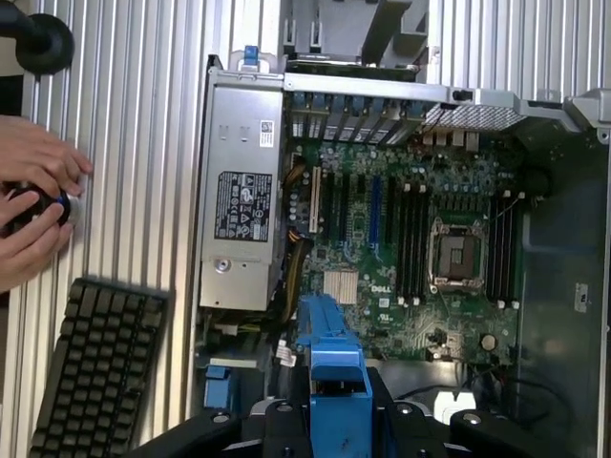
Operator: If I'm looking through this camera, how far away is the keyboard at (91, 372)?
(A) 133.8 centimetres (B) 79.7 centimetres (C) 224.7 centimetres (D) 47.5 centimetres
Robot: D
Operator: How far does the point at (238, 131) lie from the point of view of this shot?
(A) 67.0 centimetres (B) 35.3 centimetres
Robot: B
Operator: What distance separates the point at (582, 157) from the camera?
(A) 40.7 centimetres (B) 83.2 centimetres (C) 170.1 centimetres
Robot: A
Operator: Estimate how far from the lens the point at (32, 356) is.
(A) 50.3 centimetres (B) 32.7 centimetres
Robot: A
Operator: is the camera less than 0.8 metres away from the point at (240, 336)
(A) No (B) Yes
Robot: B
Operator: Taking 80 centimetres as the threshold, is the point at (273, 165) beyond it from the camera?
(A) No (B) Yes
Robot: A
